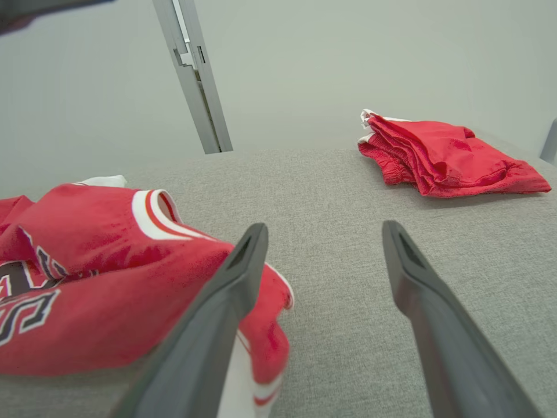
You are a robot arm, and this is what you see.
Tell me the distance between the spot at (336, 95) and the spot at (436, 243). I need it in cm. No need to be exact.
It's about 57 cm.
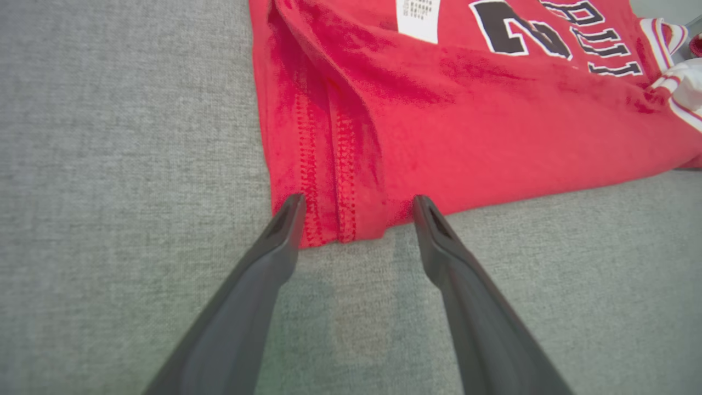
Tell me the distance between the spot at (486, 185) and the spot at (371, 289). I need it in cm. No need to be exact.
It's about 7 cm.
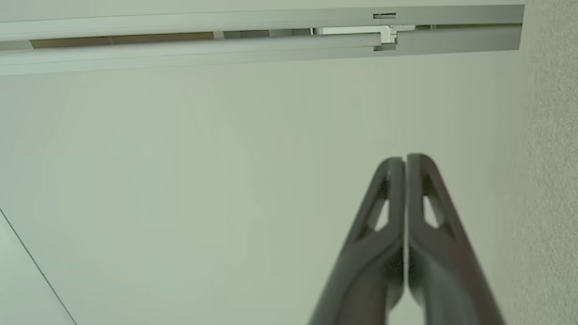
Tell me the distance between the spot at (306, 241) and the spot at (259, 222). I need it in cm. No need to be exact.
It's about 11 cm.
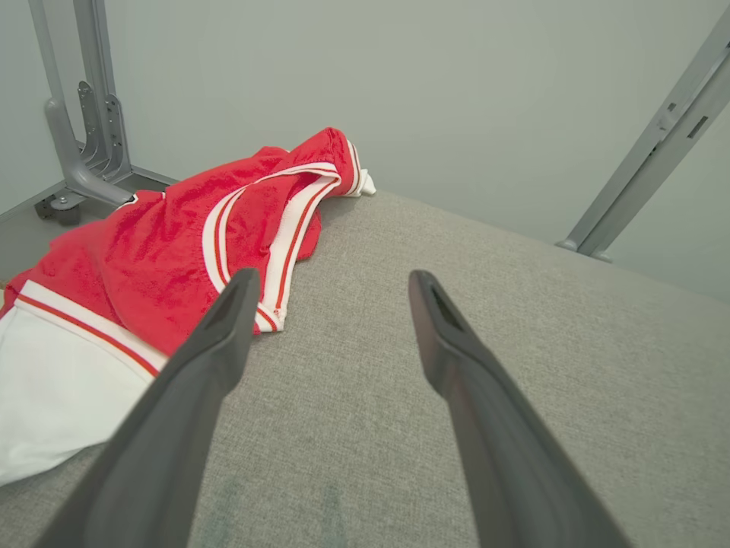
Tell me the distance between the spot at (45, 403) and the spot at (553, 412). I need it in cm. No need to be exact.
It's about 30 cm.
